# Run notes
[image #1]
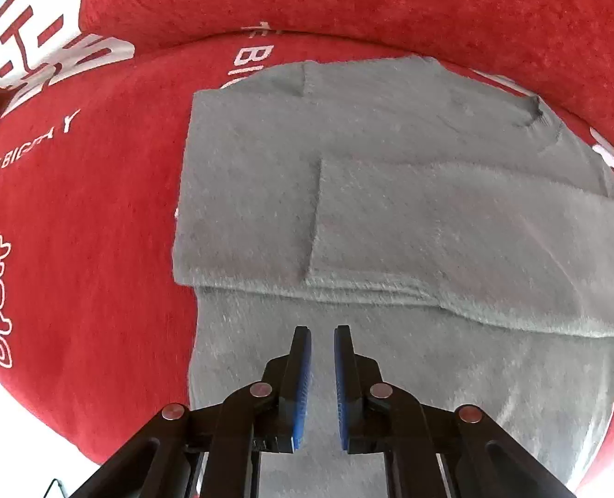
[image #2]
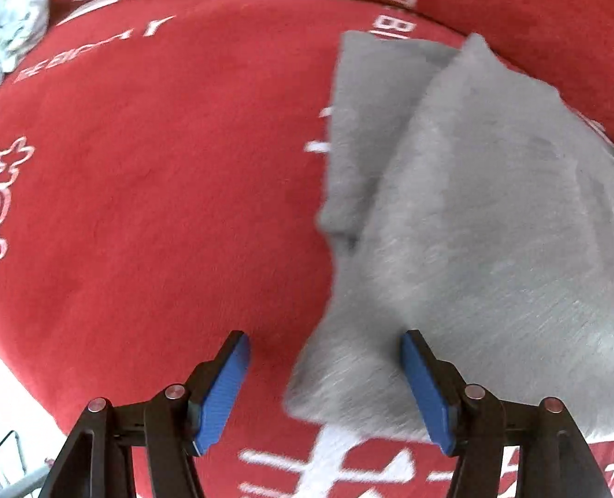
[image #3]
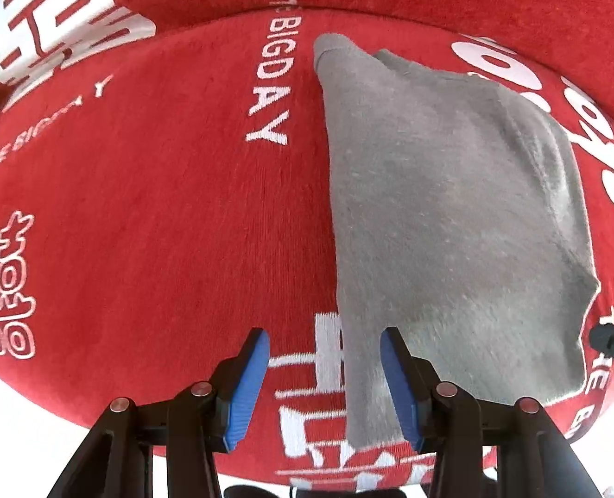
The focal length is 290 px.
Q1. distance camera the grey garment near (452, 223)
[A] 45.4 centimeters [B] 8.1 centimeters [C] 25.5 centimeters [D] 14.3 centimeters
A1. D

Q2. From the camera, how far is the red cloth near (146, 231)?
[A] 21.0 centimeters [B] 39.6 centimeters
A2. A

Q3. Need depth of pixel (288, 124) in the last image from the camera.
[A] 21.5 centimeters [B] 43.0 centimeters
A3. A

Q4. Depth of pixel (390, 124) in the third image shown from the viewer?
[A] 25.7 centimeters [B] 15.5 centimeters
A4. B

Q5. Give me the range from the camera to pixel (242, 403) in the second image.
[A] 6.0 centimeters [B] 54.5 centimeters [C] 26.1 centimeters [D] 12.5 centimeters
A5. D

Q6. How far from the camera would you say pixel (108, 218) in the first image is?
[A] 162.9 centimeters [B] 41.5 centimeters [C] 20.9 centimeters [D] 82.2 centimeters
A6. C

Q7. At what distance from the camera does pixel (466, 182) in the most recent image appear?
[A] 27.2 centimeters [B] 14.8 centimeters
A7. B

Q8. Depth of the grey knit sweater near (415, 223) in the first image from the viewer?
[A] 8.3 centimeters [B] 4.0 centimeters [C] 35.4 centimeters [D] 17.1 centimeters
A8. D

